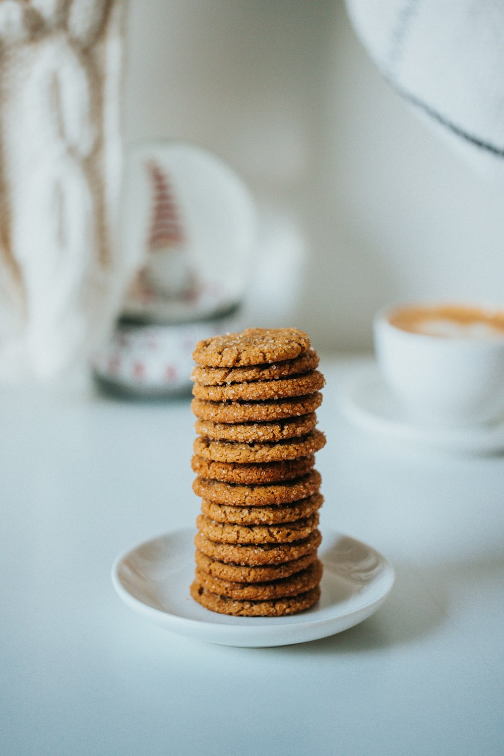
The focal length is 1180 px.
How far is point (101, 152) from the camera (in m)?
0.87
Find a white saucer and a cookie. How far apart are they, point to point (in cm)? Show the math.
White saucer: pixel (184, 617), depth: about 58.4 cm
Cookie: pixel (260, 450), depth: about 57.5 cm
Gap in the image plane: about 9.1 cm
Depth gap = 58.4 - 57.5 = 0.9 cm
Distance = sqrt(gap in the image plane^2 + depth gap^2) = sqrt(9.1^2 + 0.9^2) = 9.1 cm
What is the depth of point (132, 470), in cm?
80.7
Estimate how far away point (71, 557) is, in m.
0.67
